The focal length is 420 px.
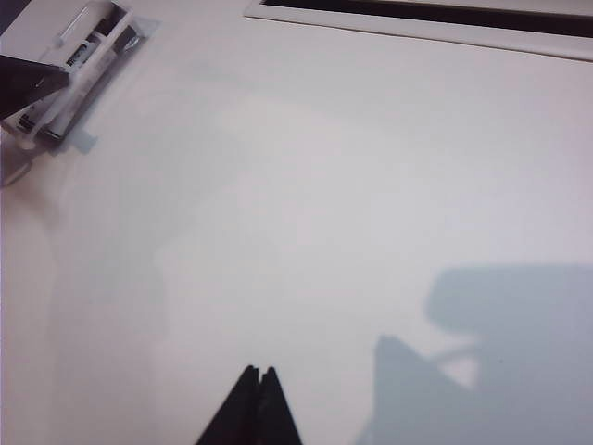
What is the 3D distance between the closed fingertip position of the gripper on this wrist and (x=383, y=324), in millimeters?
114

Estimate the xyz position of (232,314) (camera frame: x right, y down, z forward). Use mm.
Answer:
(-40, 53, 239)

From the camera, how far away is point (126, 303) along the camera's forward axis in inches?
11.07

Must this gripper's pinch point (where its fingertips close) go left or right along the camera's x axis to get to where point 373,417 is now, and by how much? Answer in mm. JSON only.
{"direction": "right", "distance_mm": 40}

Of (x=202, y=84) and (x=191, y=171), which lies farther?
(x=202, y=84)

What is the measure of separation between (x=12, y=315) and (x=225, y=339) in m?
0.211

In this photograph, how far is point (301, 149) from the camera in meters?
0.271

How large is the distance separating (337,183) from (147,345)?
0.495 ft

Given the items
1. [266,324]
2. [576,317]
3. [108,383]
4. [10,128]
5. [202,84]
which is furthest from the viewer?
[10,128]

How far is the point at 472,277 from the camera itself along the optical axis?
190 millimetres

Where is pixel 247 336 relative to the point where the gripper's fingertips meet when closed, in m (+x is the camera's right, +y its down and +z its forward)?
(-0.020, 0.025, 0.133)

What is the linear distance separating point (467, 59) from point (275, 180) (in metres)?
0.133

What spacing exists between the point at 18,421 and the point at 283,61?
1.018 ft

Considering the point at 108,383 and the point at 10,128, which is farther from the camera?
the point at 10,128

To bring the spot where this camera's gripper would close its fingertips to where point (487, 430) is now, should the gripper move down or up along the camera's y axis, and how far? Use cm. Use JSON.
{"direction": "down", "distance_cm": 4.3}

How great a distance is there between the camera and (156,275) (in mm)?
280

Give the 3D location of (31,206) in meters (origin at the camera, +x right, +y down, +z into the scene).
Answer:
(-0.250, -0.014, 0.392)

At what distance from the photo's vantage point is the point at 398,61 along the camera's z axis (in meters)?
0.266

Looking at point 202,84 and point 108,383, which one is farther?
point 202,84

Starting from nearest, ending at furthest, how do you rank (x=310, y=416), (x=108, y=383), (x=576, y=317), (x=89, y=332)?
1. (x=576, y=317)
2. (x=310, y=416)
3. (x=108, y=383)
4. (x=89, y=332)

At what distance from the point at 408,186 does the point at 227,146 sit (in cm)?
14.2

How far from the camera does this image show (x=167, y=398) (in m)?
0.235

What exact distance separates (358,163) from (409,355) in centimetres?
11.1

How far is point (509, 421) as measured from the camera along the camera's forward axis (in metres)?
0.161

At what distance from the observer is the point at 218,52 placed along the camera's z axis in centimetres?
36.3

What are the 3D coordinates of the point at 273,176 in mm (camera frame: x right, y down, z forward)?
(-18, -29, 272)

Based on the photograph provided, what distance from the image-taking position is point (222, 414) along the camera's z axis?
8.1 centimetres
